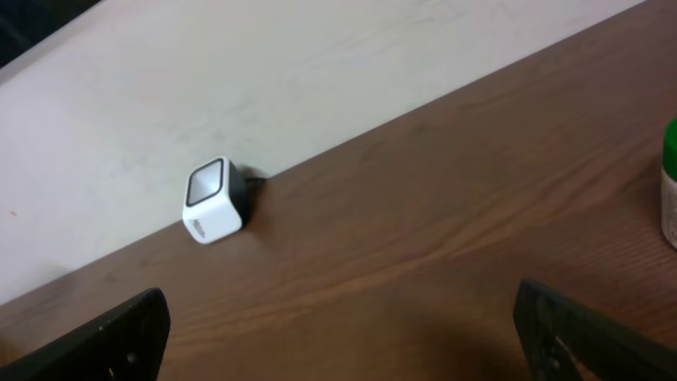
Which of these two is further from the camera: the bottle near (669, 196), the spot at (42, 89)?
The spot at (42, 89).
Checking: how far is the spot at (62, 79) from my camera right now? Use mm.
553 mm.
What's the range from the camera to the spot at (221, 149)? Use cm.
61.9 cm.
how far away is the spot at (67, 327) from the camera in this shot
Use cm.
54.6 cm.
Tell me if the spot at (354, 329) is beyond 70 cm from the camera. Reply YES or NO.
NO.
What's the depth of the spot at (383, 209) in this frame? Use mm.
406 mm.
